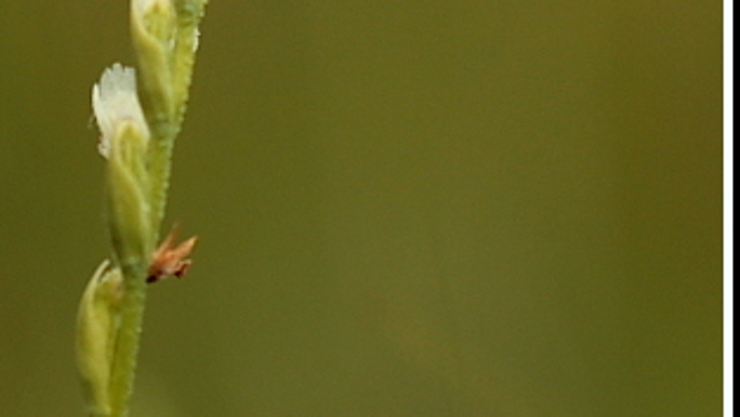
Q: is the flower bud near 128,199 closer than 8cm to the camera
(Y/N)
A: N
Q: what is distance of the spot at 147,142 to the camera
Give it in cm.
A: 20.9cm
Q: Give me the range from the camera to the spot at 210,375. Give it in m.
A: 0.385m
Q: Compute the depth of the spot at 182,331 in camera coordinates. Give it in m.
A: 0.397m
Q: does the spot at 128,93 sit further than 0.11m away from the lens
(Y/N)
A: Y
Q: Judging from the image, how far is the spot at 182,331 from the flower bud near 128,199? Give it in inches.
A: 7.6in
